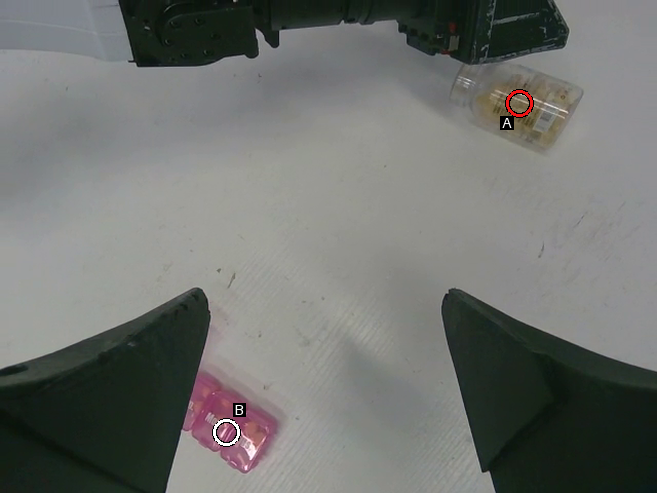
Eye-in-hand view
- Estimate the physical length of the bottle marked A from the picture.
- 9.9 centimetres
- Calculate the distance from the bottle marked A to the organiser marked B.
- 35.0 centimetres
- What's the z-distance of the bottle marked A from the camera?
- 32.3 centimetres
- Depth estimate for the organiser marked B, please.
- 30.6 centimetres
